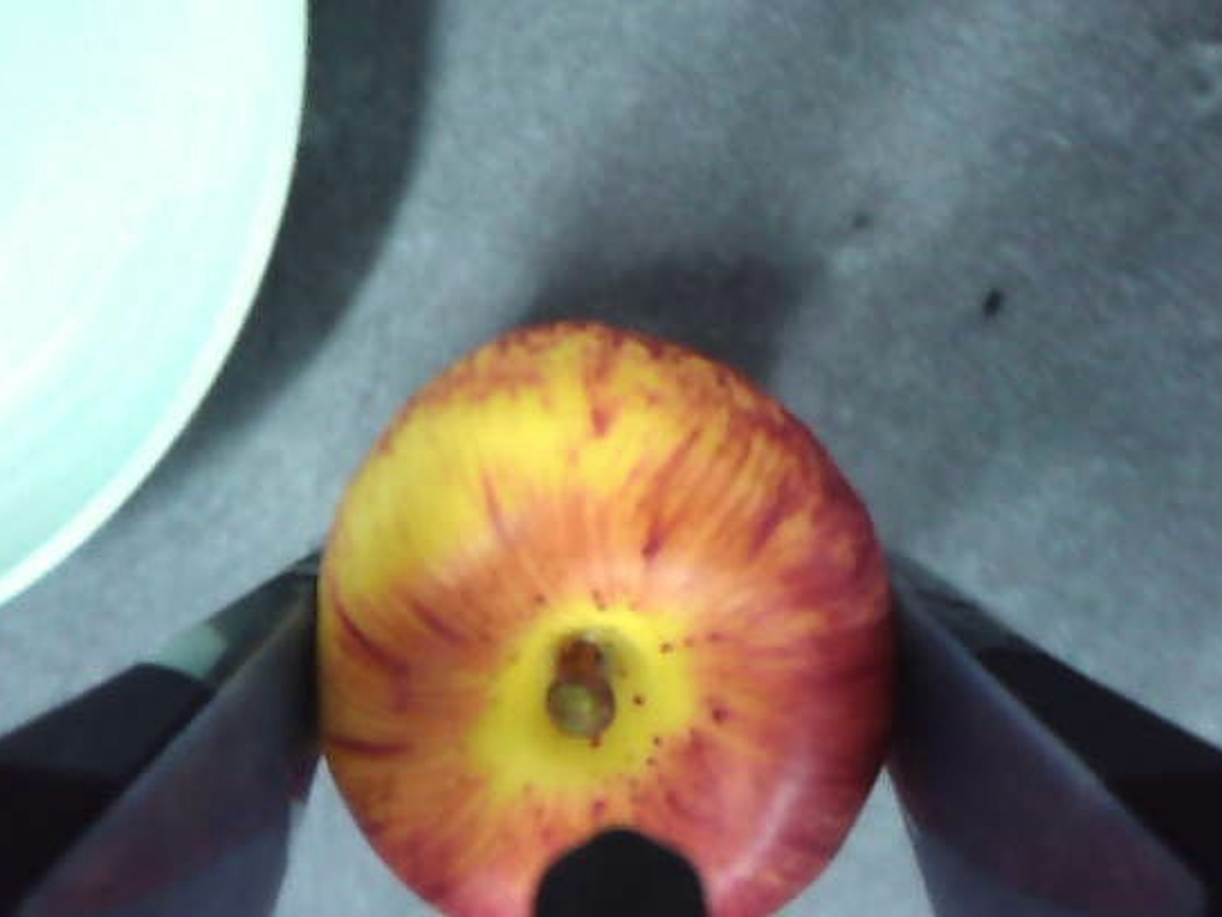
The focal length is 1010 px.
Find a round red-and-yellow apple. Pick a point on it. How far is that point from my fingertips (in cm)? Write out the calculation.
Where the fingertips would meet: at (603, 569), depth ≈ 13.4 cm
Round red-and-yellow apple: at (603, 603), depth ≈ 9.8 cm
Forward = object depth - fingertip depth = 9.8 - 13.4 = -3.6 cm
Right of the fingertips ≈ 0.0 cm
Down from the fingertips ≈ -0.4 cm
Straight-line distance = sqrt(forward^2 + right^2 + down^2) = sqrt((-3.6)^2 + 0.0^2 + (-0.4)^2) = 3.6 cm
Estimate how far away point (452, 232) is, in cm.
16.0
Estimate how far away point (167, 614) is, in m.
0.172
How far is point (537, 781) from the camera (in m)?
0.100
